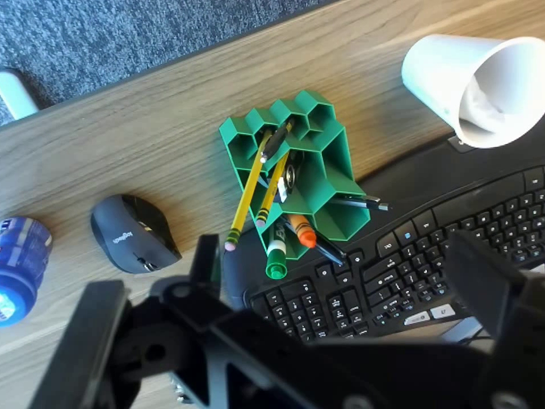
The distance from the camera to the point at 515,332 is 93 mm.
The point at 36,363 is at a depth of 510 mm.
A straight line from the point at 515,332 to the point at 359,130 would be 368 mm long.
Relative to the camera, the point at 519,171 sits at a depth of 480 mm.
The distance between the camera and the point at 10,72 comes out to 987 mm.
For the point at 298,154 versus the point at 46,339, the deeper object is the point at 46,339.
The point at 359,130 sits 443 mm from the camera.
